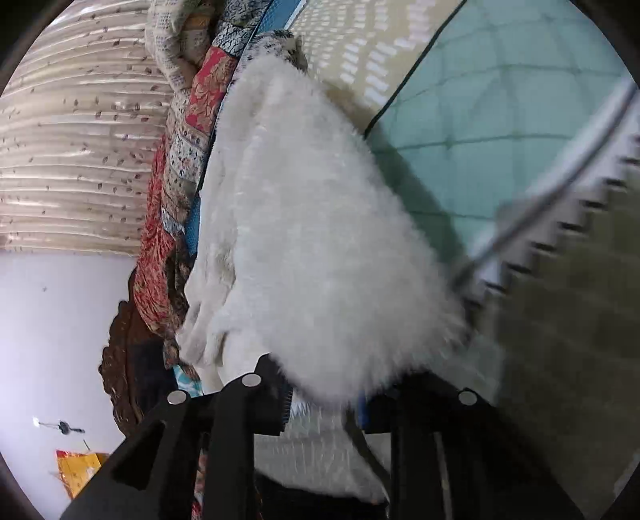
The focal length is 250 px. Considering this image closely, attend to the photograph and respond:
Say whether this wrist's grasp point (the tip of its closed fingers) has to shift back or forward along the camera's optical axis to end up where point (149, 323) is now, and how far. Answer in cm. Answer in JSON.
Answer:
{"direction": "forward", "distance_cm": 96.5}

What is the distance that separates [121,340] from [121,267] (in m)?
0.634

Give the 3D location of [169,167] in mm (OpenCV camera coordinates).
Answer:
(-483, -335, 625)

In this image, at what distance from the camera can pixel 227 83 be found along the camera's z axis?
16.96 inches

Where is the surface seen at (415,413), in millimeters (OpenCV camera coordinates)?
(29, 42, 61)

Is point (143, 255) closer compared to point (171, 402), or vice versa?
point (171, 402)

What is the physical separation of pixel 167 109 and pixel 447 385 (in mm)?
1422

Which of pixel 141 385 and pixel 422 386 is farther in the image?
pixel 141 385

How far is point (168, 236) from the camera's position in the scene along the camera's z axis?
80.2cm

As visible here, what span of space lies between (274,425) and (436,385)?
0.057 m

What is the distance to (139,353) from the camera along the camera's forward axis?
2.876 ft

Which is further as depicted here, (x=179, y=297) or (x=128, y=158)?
(x=128, y=158)

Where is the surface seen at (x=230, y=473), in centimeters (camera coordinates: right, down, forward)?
(-2.1, 4.7, 4.0)

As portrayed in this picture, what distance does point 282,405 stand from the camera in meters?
0.074

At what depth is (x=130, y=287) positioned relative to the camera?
1248mm

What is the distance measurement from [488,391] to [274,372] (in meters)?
0.084

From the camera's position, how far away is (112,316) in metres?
1.158

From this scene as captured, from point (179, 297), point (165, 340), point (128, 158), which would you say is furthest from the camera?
point (128, 158)

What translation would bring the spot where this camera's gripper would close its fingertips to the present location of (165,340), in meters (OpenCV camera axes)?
(-0.550, 0.206, 0.592)

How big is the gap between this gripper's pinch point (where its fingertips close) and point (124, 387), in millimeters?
1385

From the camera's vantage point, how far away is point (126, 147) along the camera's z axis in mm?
871

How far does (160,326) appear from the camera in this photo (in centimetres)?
107.6

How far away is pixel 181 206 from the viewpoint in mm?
713

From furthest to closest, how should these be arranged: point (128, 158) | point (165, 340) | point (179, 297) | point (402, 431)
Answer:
point (128, 158), point (165, 340), point (179, 297), point (402, 431)

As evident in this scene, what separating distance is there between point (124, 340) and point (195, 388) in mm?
641

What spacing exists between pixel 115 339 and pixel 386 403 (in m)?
1.563

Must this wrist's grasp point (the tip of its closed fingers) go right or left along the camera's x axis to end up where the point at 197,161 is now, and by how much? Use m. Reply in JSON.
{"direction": "left", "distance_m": 0.350}
